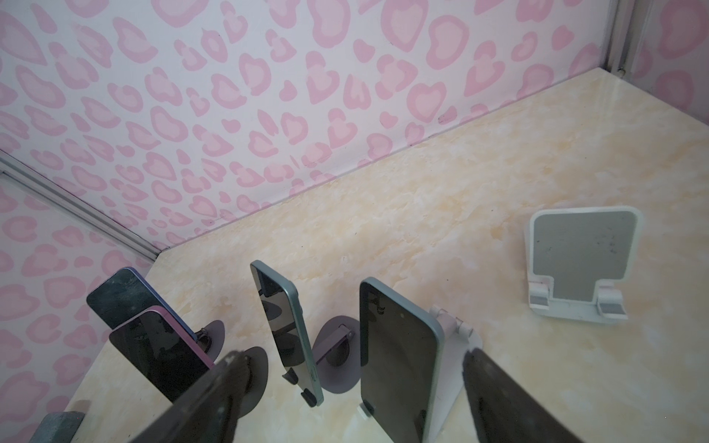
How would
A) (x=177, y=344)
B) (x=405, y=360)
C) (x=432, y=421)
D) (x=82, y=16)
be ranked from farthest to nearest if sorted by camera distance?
(x=82, y=16), (x=177, y=344), (x=432, y=421), (x=405, y=360)

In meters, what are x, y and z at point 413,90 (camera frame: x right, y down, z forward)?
(0.114, -0.232, 0.465)

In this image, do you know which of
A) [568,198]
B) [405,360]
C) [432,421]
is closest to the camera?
[405,360]

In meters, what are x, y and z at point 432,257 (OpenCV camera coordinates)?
(0.109, 0.045, 0.336)

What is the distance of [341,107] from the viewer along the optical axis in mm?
489

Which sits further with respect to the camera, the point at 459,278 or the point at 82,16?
the point at 82,16

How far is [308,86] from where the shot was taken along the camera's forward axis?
0.465m

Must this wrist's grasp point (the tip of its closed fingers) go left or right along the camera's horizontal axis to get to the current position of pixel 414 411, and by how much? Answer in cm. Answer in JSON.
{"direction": "right", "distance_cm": 4.7}

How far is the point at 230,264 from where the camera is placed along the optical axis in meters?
0.549

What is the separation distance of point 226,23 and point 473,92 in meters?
0.443

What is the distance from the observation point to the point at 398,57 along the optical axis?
1.405 ft

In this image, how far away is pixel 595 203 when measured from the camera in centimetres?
28.3

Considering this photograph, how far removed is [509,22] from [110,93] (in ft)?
2.382

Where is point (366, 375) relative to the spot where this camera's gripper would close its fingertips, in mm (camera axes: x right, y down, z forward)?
(14, 81, 133)

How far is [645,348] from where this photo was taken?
0.201 m

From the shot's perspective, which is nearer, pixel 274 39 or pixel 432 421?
pixel 432 421

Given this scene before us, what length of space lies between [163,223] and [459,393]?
2.721 ft

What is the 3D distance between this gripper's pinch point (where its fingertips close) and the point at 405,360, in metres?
0.100

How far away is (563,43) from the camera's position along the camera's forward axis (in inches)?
16.12

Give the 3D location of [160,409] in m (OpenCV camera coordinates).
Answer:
(-0.308, 0.280, 0.395)

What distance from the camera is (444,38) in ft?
1.342

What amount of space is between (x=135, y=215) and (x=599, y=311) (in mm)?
970

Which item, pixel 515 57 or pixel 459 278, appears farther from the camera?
pixel 515 57

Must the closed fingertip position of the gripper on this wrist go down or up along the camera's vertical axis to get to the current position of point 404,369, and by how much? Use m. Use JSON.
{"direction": "down", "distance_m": 0.050}

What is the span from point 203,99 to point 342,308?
45.8 centimetres

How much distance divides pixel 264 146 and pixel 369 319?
469 mm

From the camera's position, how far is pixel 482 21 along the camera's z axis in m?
0.392
